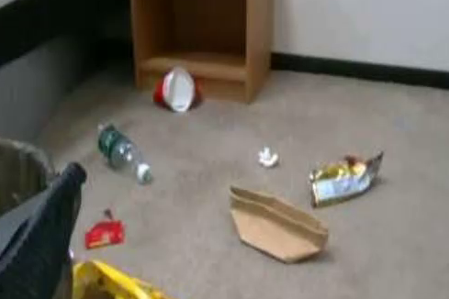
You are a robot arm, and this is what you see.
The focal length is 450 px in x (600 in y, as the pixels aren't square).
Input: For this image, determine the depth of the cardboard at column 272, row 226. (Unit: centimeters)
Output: 84.5 cm
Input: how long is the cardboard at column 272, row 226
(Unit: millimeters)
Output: 193 mm
